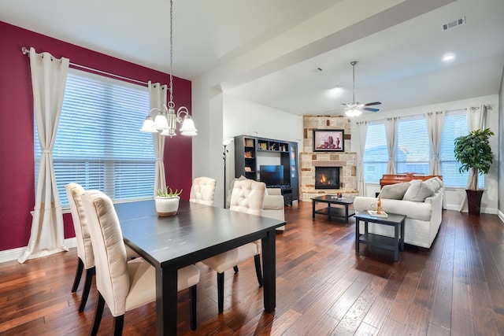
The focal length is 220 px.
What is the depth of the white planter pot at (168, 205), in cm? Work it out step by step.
Edge pixels: (155, 206), (178, 206)
Real size ≈ 21.9 cm
Apparent size = 178 − 155 = 23 px
Distance = focal length × real size / apparent size = 220 × 21.9 / 23 = 209.5 cm
